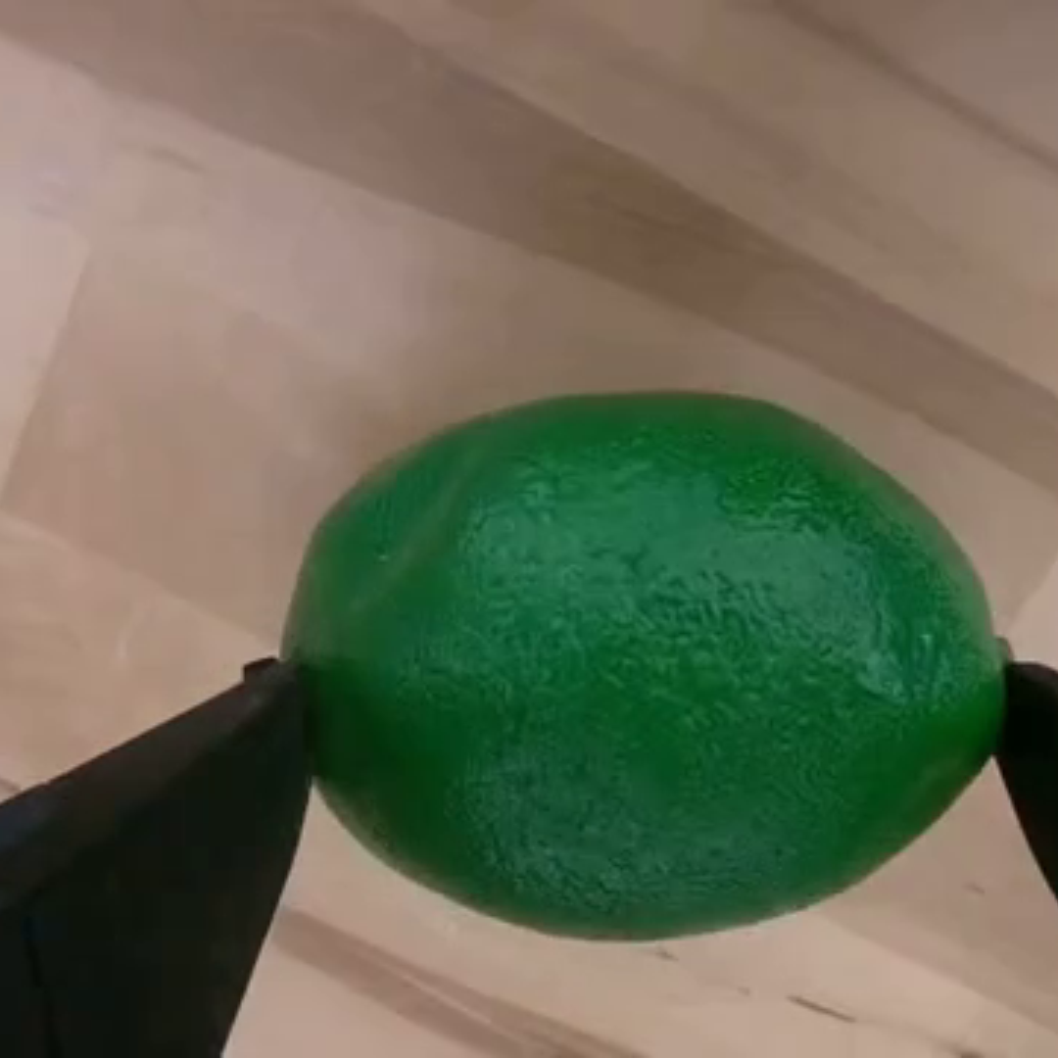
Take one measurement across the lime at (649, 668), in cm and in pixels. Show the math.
Actual size ≈ 5.8 cm
Opposite edges: (581, 396), (715, 929)
Size in the image = √((715 − 581)² + (929 − 396)²) = 550 px
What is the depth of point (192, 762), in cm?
7.8
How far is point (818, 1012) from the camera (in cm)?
17.0
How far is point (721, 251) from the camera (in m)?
0.14
